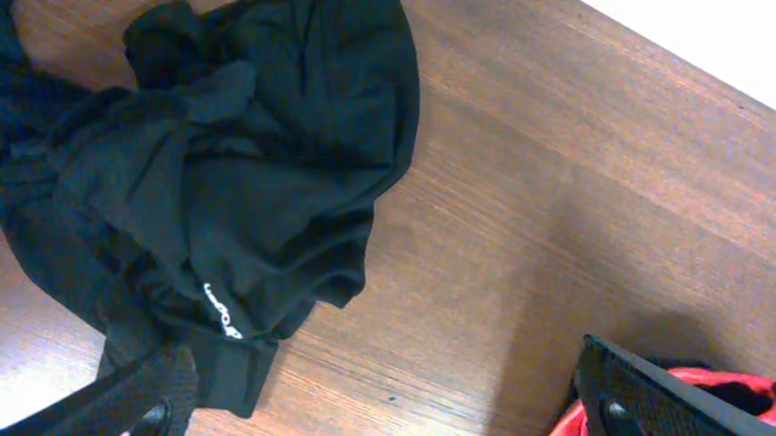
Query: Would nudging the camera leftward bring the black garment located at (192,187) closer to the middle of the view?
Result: yes
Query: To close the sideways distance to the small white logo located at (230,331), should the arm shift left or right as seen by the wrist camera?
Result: left
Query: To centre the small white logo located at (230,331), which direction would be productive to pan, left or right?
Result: left
